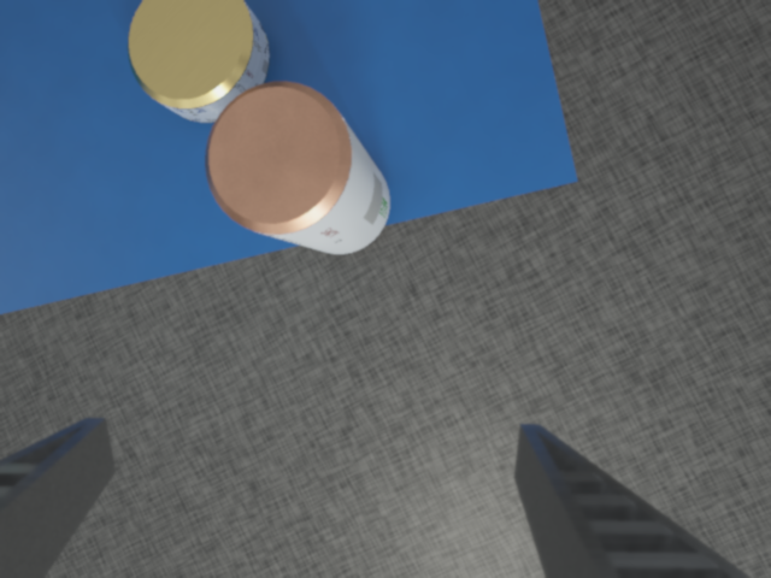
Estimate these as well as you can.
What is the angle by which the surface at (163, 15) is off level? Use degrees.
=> 0
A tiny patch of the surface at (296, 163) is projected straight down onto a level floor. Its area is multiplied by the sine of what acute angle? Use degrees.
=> 90
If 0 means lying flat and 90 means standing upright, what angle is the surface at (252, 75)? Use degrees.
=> 90
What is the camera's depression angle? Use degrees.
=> 81
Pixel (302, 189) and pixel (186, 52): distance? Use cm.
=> 17.2
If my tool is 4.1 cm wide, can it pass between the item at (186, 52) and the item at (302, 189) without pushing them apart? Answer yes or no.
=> Yes.
